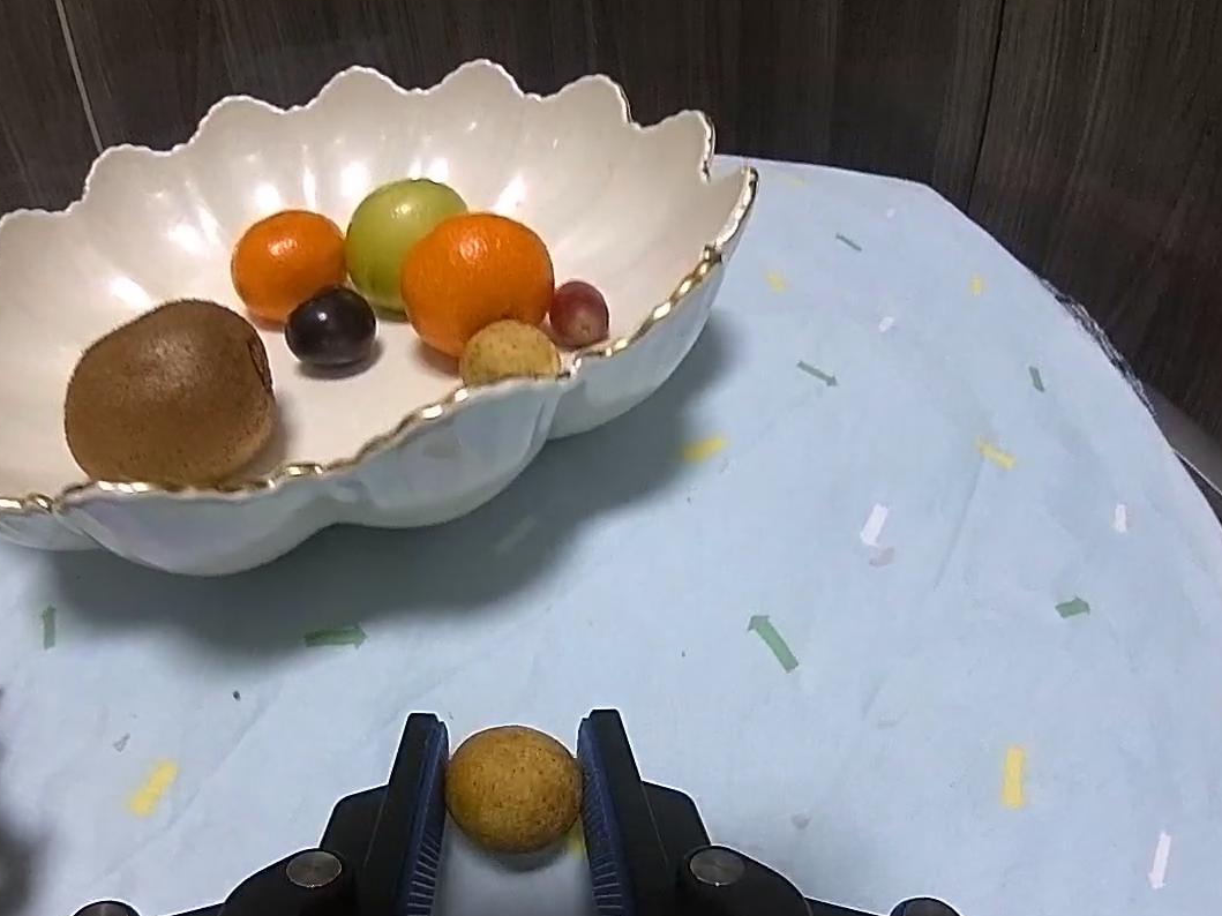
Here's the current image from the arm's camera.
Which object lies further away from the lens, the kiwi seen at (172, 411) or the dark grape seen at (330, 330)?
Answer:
The dark grape.
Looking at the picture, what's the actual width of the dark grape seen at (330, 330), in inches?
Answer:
About 1.1 in.
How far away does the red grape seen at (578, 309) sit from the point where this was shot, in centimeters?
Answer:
About 20.3 cm.
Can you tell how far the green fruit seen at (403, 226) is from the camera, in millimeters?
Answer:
About 216 mm.
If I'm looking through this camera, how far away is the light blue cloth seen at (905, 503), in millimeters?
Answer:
About 176 mm.
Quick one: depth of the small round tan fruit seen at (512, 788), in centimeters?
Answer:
About 10.5 cm.
